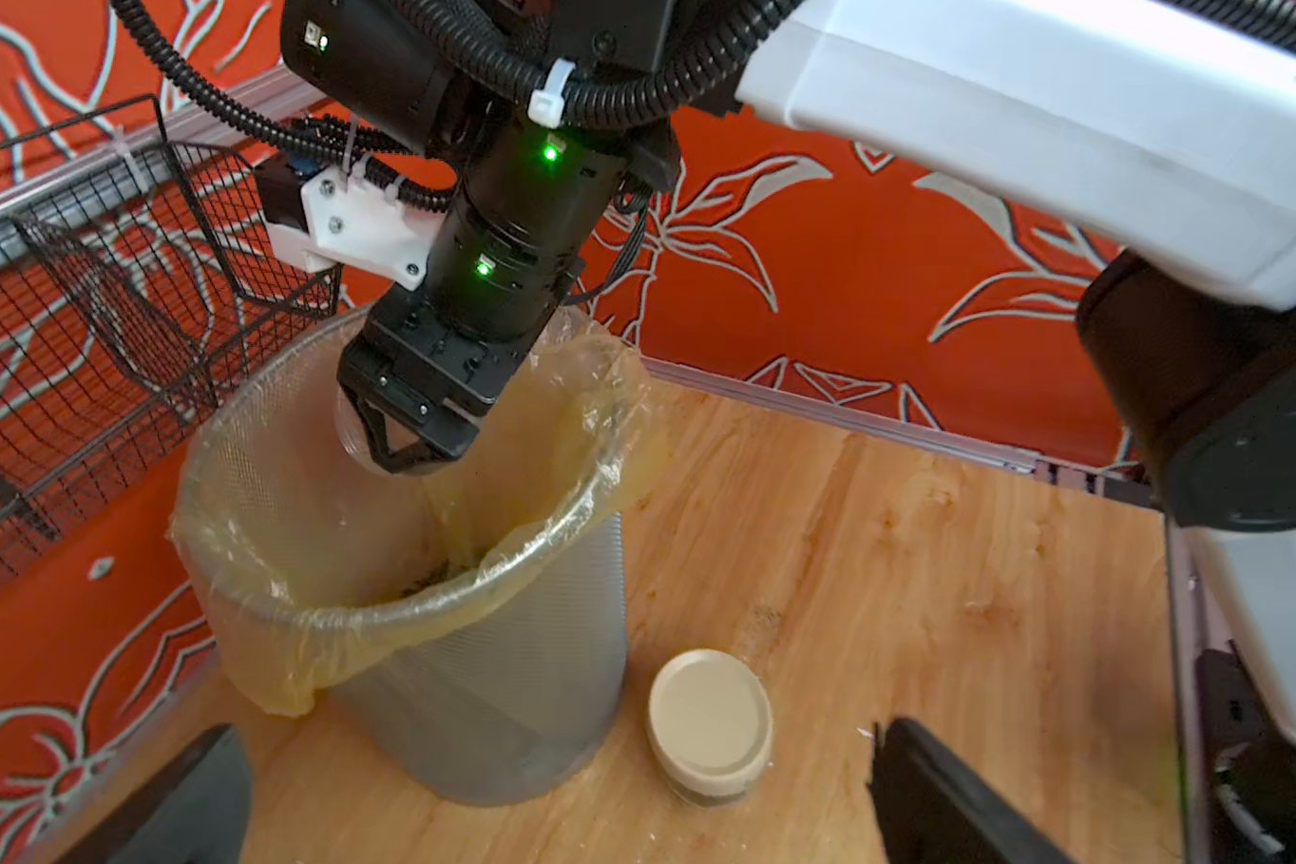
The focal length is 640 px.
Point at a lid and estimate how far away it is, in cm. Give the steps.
Pixel: (711, 708)
Opposite edges: (649, 723), (771, 723)
Apparent size = 771 - 649 = 122 px
Actual size ≈ 7.8 cm
Depth = focal length × actual size / apparent size = 640 × 7.8 / 122 = 40.9 cm
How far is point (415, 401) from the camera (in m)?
0.299
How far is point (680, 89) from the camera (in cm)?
19.5
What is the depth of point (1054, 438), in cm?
67.0
